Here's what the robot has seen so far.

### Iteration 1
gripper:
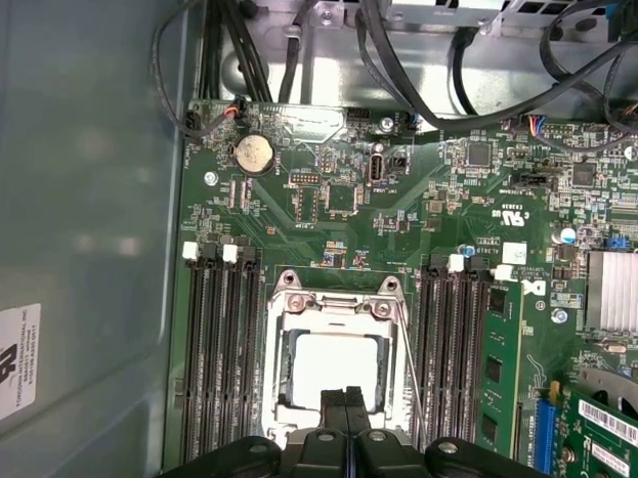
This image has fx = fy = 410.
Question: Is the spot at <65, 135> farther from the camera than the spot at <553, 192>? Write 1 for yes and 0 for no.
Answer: 0

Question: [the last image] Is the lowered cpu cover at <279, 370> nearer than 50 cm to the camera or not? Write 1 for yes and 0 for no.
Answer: 1


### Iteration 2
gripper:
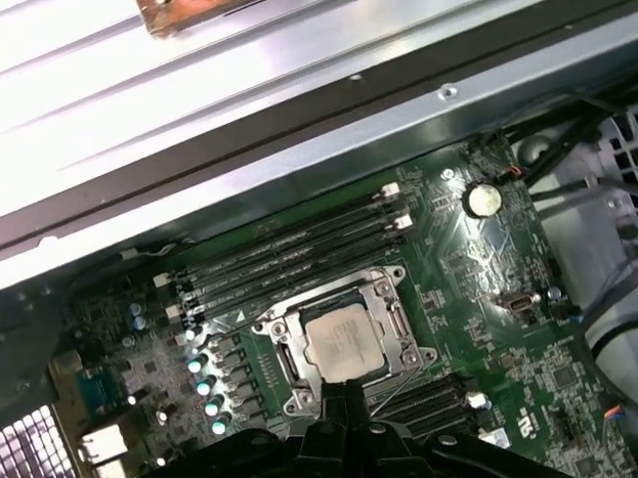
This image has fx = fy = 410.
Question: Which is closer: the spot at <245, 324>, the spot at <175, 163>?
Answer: The spot at <175, 163>

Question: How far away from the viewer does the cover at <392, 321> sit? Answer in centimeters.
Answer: 24.9 cm


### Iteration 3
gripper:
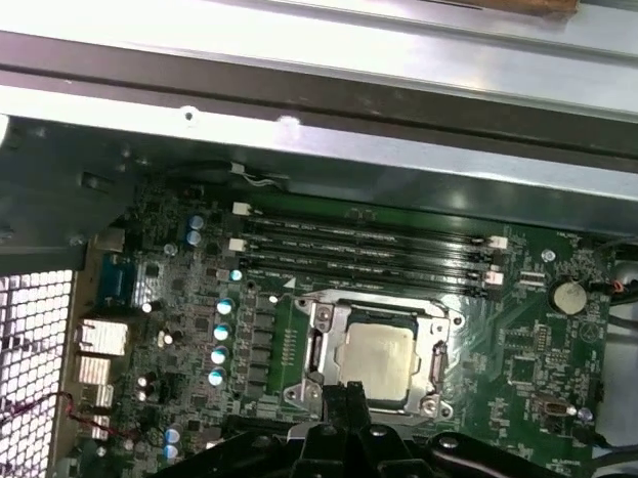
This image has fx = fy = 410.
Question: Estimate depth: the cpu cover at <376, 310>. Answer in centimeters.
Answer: 23.8 cm

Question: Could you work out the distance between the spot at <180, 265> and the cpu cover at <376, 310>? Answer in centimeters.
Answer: 11.8 cm

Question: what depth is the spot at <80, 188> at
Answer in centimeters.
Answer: 15.1 cm

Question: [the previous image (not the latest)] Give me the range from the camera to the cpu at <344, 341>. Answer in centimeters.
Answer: 24.7 cm


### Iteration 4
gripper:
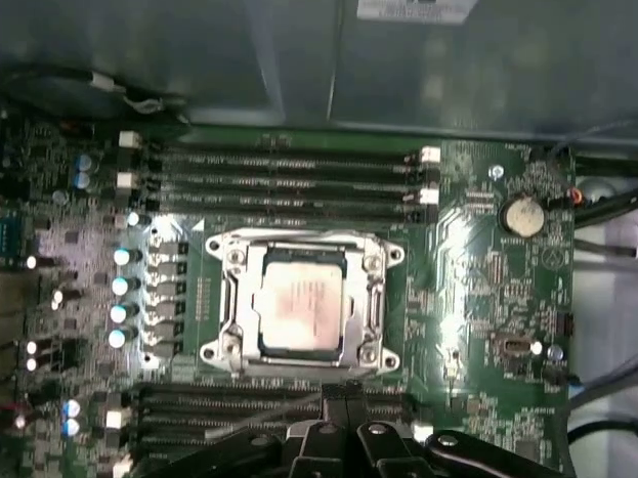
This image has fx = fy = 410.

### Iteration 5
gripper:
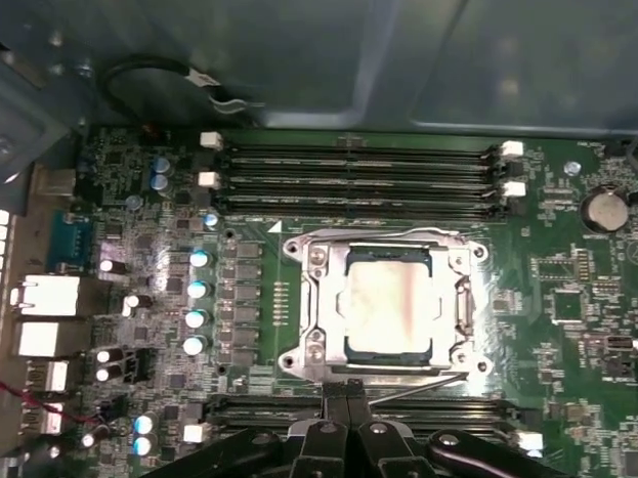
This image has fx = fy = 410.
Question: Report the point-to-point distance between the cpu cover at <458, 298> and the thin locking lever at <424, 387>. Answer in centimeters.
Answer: 4.5 cm

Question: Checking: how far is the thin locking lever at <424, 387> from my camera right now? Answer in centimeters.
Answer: 19.2 cm


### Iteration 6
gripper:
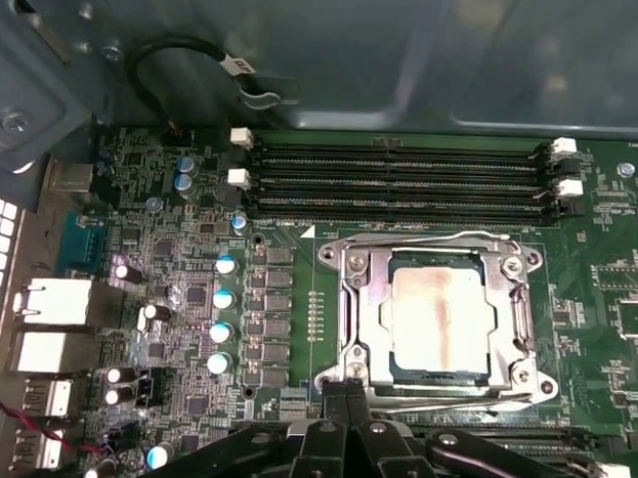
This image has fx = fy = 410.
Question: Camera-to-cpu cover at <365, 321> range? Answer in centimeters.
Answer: 17.2 cm

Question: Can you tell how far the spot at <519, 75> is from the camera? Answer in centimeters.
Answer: 16.1 cm

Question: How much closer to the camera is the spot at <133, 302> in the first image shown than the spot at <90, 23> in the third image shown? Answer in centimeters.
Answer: 8.0 cm

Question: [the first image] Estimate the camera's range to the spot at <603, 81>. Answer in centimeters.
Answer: 22.2 cm

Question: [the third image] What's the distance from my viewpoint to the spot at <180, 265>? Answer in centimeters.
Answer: 23.9 cm

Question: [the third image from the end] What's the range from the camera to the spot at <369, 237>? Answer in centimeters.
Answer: 20.8 cm

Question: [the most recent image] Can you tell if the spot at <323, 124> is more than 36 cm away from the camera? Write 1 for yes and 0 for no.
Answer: 0

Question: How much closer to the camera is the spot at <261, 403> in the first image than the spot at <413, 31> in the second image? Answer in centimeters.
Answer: 6.6 cm

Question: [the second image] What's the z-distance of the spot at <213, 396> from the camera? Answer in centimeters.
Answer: 25.6 cm

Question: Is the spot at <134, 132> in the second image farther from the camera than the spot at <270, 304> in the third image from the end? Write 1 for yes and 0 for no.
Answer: 1

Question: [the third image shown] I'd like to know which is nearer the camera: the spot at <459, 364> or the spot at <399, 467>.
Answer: The spot at <399, 467>

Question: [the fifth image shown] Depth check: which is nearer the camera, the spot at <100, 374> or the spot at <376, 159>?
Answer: The spot at <100, 374>

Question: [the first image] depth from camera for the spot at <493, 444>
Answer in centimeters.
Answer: 19.7 cm

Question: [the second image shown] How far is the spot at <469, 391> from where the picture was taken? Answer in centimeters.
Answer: 24.0 cm

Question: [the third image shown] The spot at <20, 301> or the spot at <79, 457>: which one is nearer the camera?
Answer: The spot at <20, 301>

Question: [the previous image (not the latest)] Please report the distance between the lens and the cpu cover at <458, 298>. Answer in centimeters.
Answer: 19.5 cm

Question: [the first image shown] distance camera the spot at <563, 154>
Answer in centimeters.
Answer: 22.2 cm

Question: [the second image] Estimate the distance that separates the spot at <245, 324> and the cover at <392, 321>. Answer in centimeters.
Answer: 9.2 cm

